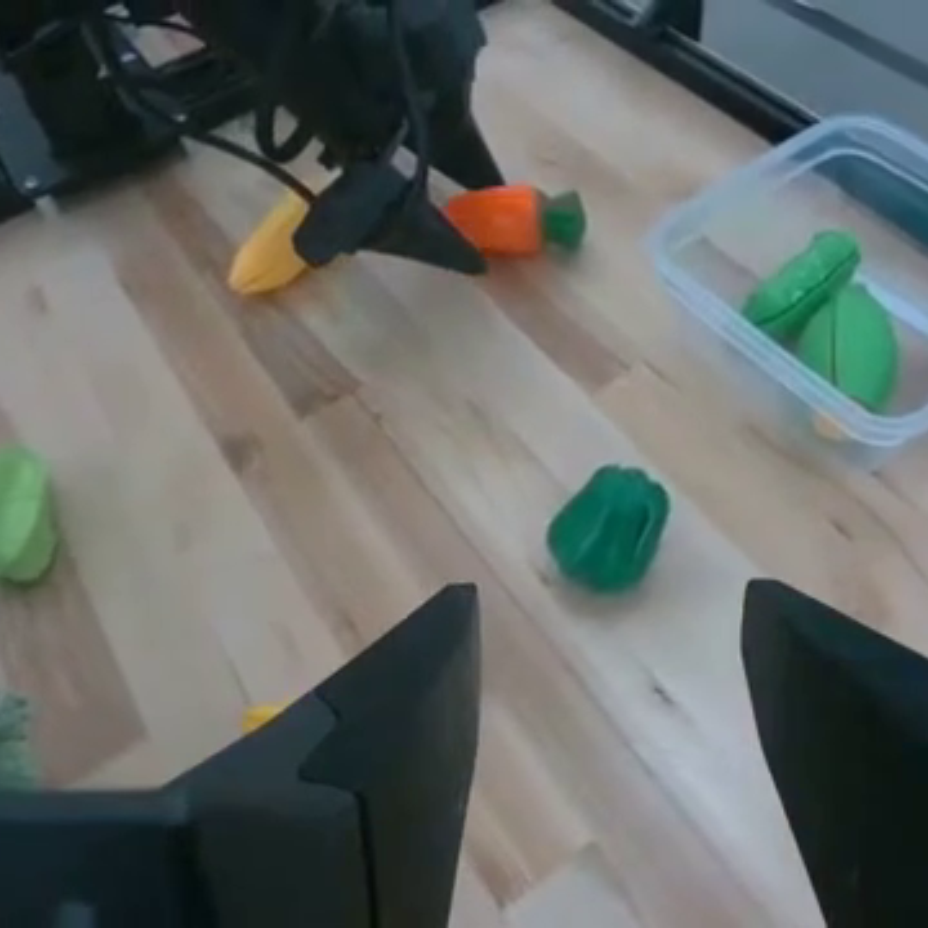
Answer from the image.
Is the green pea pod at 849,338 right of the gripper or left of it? right
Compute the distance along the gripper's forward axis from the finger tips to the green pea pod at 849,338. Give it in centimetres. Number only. 29.6
